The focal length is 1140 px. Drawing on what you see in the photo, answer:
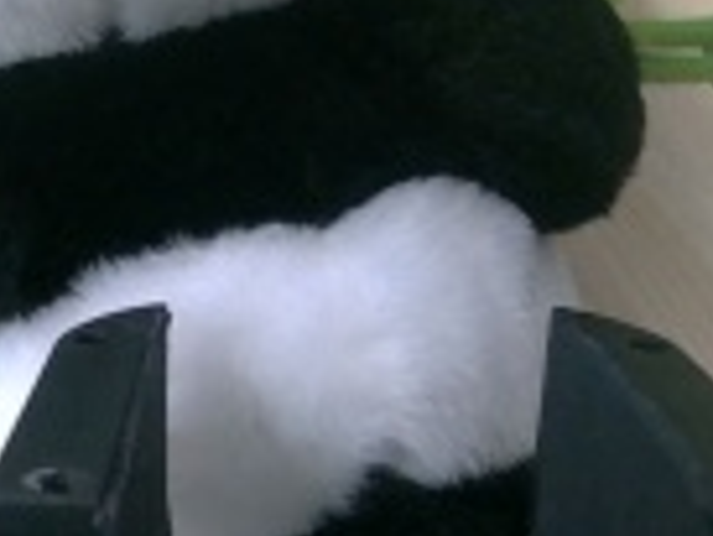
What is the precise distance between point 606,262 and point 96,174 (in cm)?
13.2

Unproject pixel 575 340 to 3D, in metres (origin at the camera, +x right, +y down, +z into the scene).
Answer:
(0.018, 0.006, 0.099)

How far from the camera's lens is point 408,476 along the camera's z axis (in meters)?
0.143

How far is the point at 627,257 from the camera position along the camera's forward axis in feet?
0.819

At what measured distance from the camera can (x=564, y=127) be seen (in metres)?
0.158

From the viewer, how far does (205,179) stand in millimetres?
155

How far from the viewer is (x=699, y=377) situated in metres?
0.091

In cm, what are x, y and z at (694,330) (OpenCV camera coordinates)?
(6.9, 1.3, 24.0)

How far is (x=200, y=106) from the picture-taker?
6.15 inches

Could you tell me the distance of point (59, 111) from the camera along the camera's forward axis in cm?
15.3

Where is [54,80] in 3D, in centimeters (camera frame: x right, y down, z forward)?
(-4.2, -2.6, 15.4)

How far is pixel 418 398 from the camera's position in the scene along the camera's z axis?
14.4 centimetres

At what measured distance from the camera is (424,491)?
0.469ft
